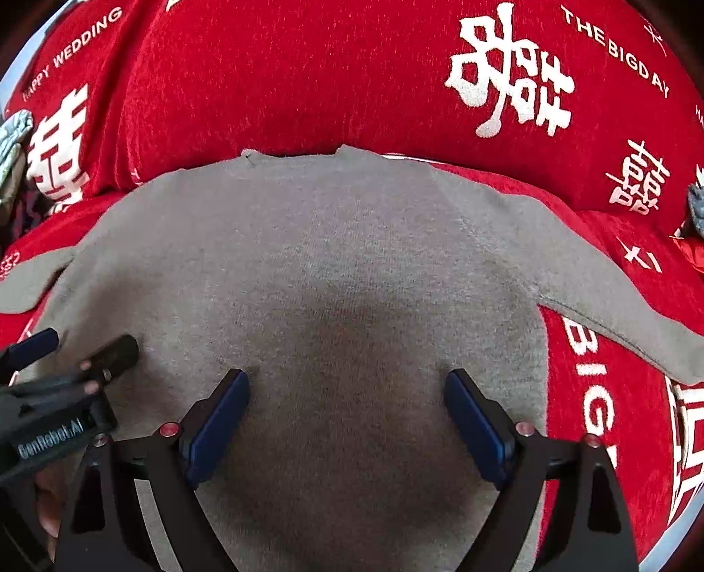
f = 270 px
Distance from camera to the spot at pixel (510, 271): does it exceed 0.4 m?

No.

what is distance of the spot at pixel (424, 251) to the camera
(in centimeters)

17.5 cm.

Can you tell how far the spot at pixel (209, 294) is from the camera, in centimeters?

15.2 cm.

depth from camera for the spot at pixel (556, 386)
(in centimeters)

11.5 cm.

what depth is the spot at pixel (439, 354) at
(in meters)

0.125 m.

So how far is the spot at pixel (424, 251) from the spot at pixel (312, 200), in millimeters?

106 mm.

